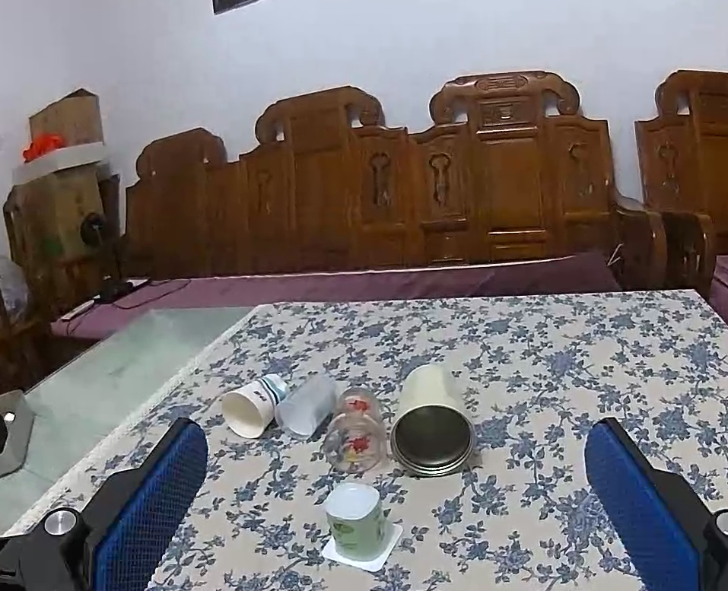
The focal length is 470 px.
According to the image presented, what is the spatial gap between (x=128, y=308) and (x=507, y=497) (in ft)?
5.33

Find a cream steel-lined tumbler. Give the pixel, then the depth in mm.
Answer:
(431,421), 501 mm

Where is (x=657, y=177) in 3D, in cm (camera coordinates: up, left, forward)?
(40.4, -99.0, 133.0)

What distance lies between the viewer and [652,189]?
1.35m

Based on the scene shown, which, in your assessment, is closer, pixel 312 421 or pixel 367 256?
pixel 312 421

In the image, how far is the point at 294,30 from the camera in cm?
164.4

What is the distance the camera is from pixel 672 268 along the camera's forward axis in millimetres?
994

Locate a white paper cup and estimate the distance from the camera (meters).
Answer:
(252, 405), 0.589 meters

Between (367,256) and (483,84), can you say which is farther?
(367,256)

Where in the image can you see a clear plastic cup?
(308,405)

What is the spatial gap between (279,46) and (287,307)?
121.2 cm

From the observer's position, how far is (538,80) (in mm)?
1403

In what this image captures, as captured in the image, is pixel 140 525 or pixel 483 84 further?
pixel 483 84

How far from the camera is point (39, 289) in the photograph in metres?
1.68

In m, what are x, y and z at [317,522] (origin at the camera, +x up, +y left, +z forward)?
(-0.233, 0.050, 0.441)

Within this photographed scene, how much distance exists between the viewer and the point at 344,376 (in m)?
0.73

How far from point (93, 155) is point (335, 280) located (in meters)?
1.47

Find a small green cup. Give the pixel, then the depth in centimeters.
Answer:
[354, 516], 37.2 centimeters

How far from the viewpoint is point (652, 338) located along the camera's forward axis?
66.5cm

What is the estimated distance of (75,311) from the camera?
65.62 inches

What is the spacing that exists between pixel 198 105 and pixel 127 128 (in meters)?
0.49
